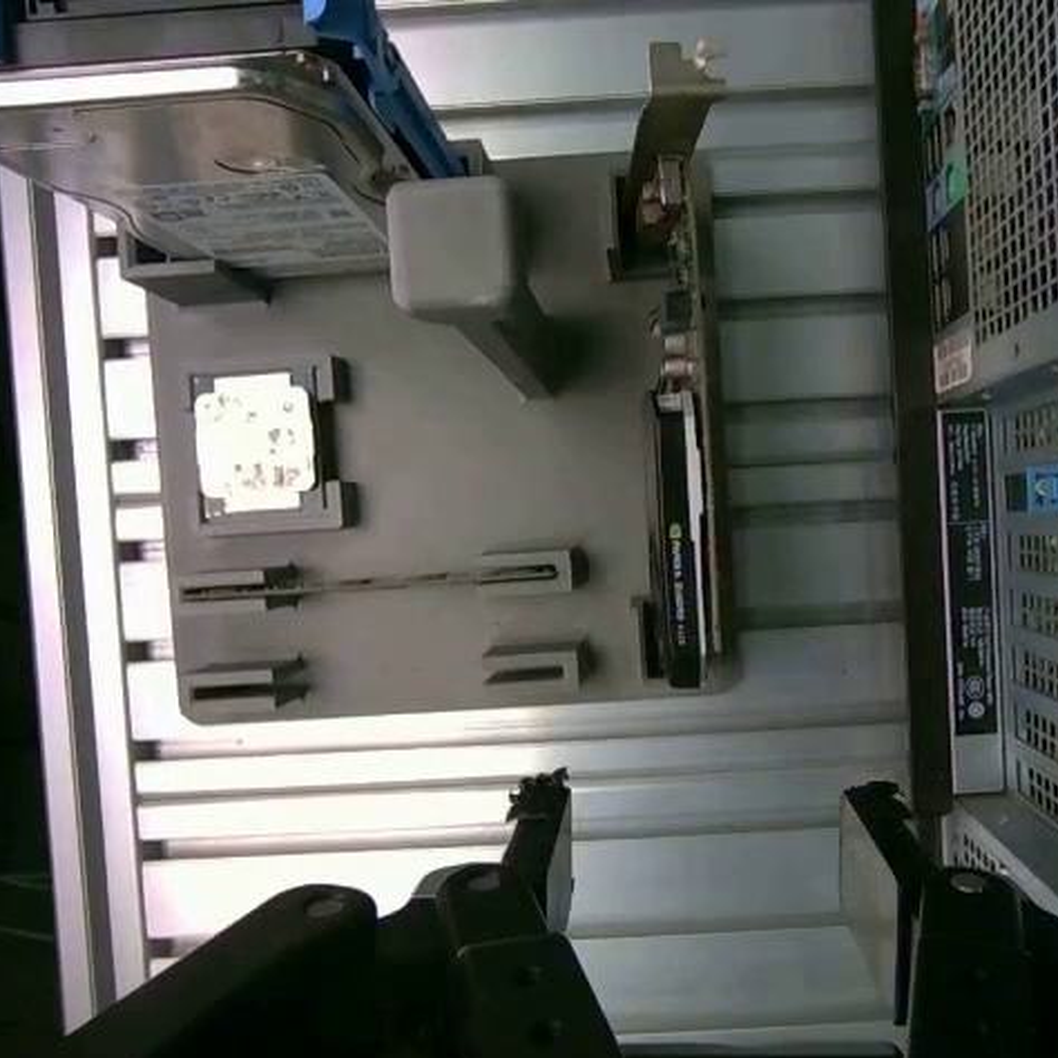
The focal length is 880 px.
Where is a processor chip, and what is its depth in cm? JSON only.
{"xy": [255, 451], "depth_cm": 32.2}
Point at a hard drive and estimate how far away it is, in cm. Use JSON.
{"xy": [255, 166], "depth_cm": 22.8}
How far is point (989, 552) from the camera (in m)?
0.32
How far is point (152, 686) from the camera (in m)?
0.35
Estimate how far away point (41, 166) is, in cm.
22.2
